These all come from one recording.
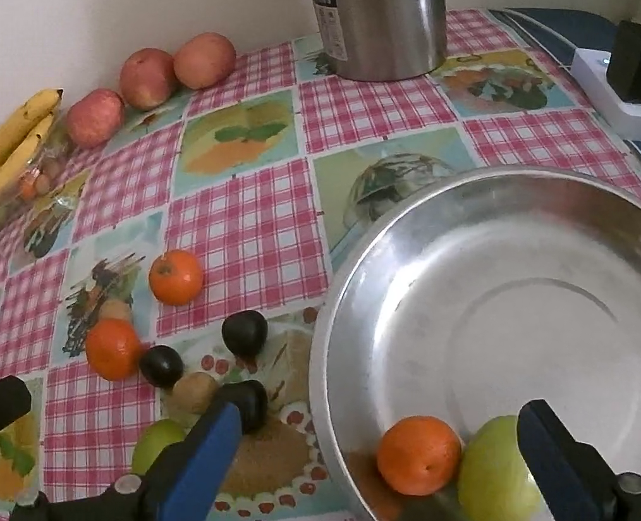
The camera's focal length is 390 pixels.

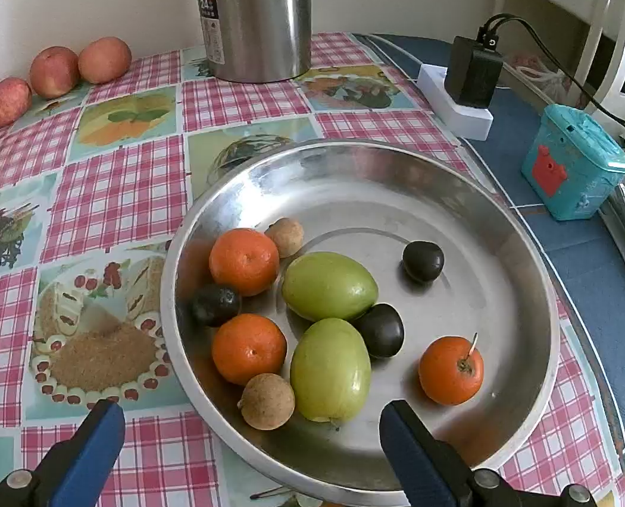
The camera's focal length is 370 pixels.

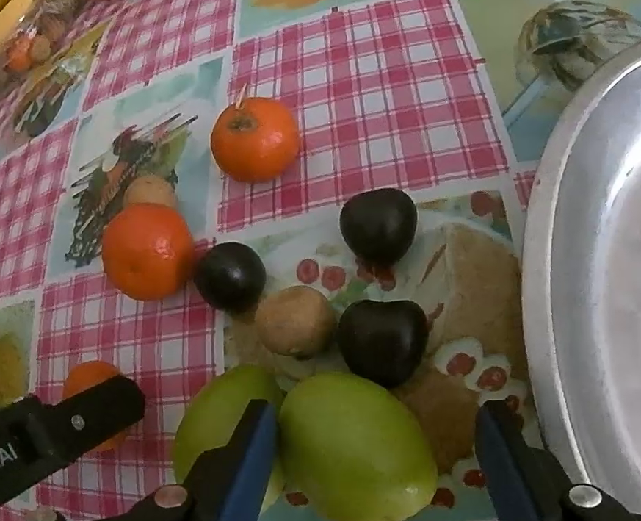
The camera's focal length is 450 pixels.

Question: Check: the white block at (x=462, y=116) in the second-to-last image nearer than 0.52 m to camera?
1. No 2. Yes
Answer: 2

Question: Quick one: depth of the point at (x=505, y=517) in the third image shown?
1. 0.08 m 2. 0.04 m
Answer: 1

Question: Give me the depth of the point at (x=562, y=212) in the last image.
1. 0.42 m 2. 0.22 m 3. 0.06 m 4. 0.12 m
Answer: 4

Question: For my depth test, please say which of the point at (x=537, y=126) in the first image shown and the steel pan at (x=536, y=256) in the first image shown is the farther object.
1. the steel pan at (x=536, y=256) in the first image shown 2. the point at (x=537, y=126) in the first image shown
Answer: 2

